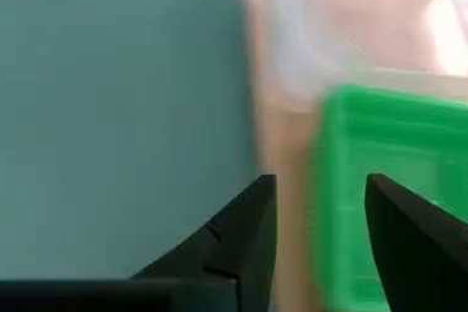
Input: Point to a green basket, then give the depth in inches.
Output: (444, 192), 12 inches
